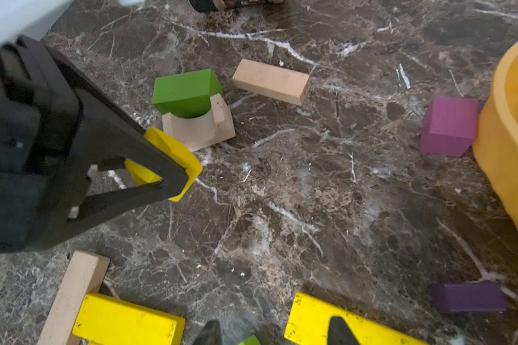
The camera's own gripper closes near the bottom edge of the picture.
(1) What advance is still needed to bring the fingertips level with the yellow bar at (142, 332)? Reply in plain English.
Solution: Moving straight along its axis, the tool tip reaches the level of the yellow bar at (142, 332) after 7.6 cm.
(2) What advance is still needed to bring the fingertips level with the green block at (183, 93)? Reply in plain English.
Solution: Moving straight along its axis, the tool tip reaches the level of the green block at (183, 93) after 20.4 cm.
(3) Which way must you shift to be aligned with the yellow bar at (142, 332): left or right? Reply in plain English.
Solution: With respect to the fingers, the yellow bar at (142, 332) is located on the left.
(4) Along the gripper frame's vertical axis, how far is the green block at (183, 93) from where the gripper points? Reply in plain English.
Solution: The up/down move of the end effector in its own frame that lines it up with the green block at (183, 93) is 3.6 cm up.
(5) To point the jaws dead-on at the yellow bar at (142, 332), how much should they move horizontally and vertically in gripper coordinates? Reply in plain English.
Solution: In the gripper's frame, pointing the fingers straight at the yellow bar at (142, 332) calls for a shift of 10.2 cm left and 10.8 cm down.
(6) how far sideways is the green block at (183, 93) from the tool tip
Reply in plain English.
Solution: The sideways correction needed to align the end effector with the green block at (183, 93) is 8.8 cm left.
